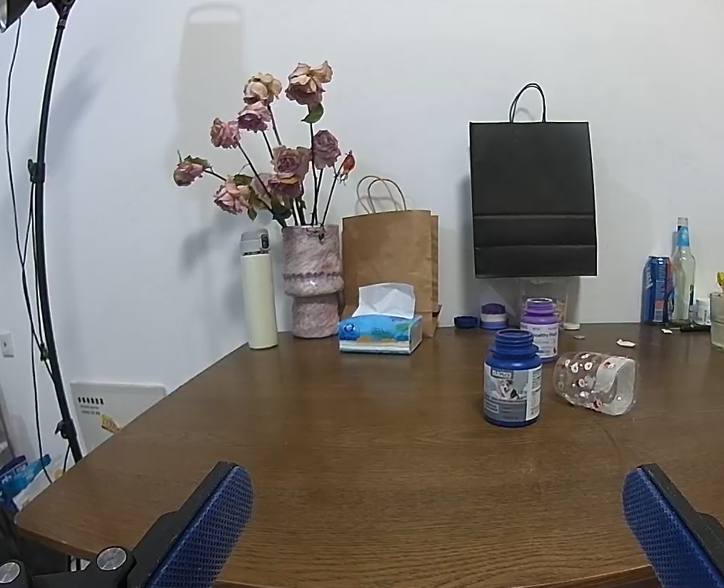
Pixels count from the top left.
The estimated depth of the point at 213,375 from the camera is 27.5 inches.
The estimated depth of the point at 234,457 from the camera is 16.4 inches.
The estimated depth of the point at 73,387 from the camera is 47.3 inches.
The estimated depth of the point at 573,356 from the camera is 18.9 inches.
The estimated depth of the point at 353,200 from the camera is 39.2 inches.
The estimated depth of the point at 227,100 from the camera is 39.9 inches.
